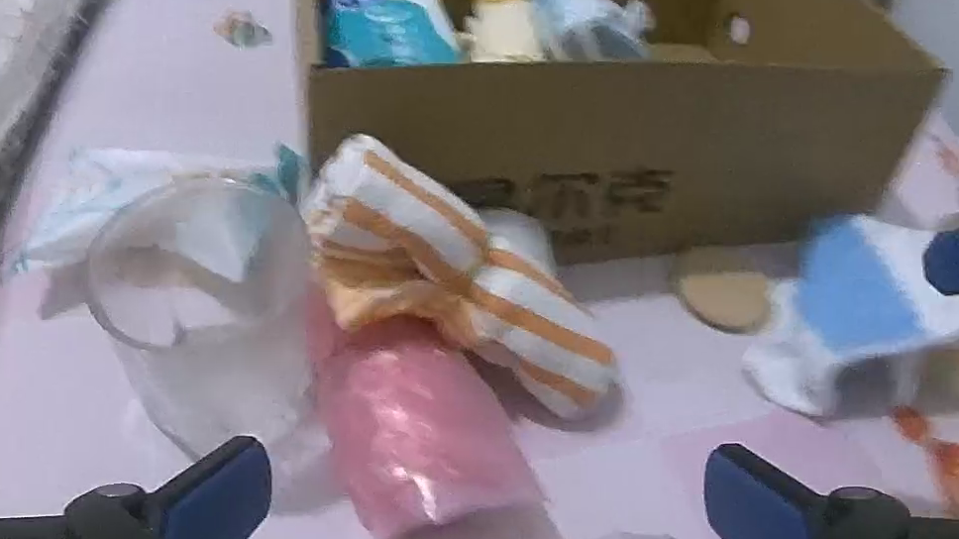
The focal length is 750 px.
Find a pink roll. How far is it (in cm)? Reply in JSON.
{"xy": [426, 445], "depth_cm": 22.6}
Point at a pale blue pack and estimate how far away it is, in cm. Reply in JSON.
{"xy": [585, 18], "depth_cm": 36.6}
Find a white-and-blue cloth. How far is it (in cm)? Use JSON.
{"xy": [863, 316], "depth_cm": 29.4}
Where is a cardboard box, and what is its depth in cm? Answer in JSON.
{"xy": [585, 176], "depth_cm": 29.6}
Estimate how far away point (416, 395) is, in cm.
23.6
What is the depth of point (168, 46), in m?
0.44
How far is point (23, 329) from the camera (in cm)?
27.8
